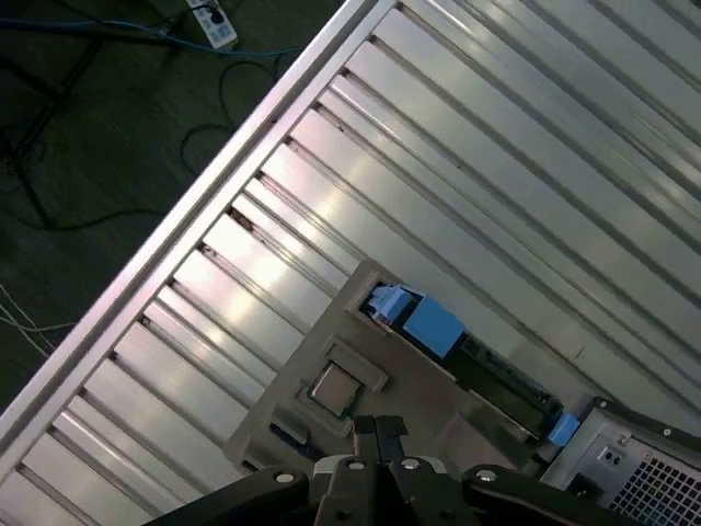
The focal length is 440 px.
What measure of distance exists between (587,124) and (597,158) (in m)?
0.03

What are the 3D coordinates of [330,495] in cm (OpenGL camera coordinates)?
(-0.4, -5.1, -9.7)

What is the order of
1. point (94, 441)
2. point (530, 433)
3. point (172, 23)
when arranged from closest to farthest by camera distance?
point (530, 433)
point (94, 441)
point (172, 23)

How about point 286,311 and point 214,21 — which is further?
point 214,21

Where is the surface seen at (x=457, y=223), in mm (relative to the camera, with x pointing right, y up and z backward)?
(98, 40, -390)

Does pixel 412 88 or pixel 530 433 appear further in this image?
pixel 412 88

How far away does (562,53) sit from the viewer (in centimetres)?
39.5

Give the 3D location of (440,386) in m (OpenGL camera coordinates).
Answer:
(0.079, -0.101, -0.370)

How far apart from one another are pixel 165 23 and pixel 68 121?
0.39 m

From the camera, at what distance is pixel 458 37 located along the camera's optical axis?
392 millimetres

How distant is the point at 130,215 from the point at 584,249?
3.815ft

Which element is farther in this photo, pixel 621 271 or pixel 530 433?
pixel 621 271

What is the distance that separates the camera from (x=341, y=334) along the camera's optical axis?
368mm

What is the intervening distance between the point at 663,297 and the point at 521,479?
371mm

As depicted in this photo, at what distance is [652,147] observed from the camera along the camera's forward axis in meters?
0.39

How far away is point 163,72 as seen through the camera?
1.22 m

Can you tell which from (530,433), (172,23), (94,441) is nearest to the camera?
(530,433)

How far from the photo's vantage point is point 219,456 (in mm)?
370

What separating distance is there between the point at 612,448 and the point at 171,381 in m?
0.37

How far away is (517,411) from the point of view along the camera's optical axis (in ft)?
0.73

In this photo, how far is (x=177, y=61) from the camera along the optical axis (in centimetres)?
122.4

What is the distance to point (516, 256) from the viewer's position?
0.39 m

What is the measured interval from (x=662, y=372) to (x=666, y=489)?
12.9 centimetres
